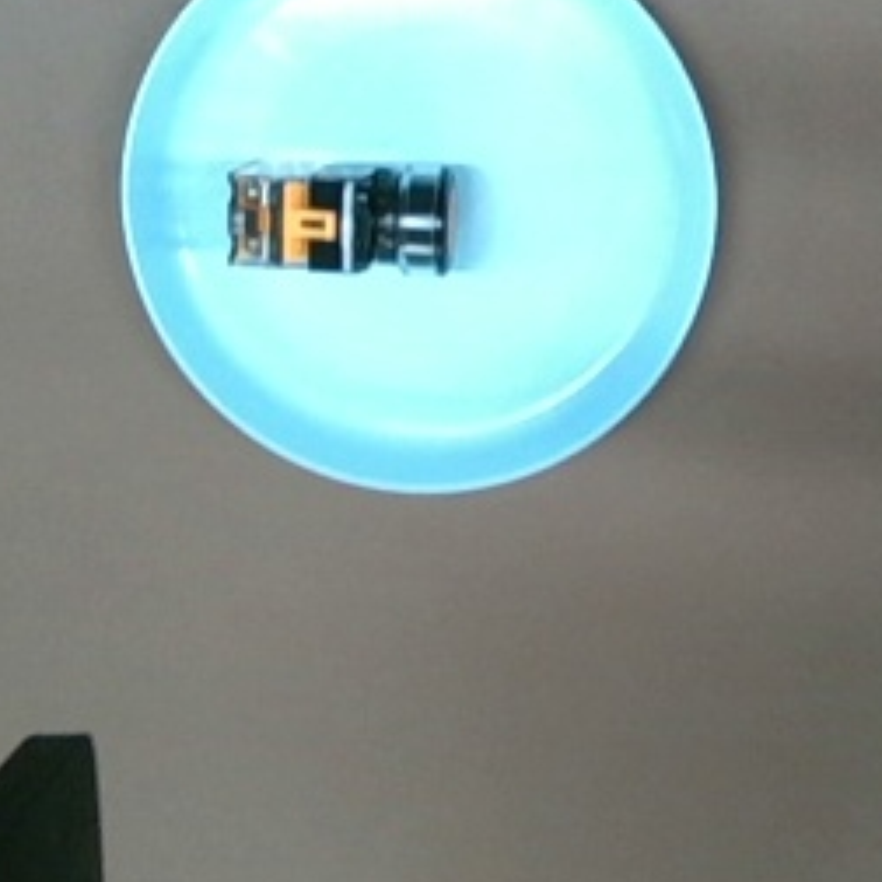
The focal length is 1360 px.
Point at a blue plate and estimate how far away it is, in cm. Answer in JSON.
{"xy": [397, 33], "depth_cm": 42.2}
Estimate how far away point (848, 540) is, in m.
0.463
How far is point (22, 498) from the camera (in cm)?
46.5
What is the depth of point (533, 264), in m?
0.438
